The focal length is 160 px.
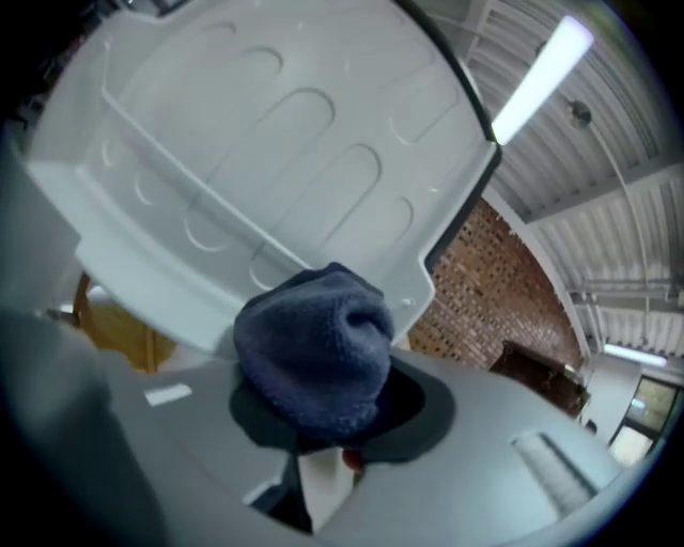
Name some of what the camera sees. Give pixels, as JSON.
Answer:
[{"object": "blue cloth", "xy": [316, 348]}]

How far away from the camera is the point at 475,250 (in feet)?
4.851

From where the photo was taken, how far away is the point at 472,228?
150.2 centimetres
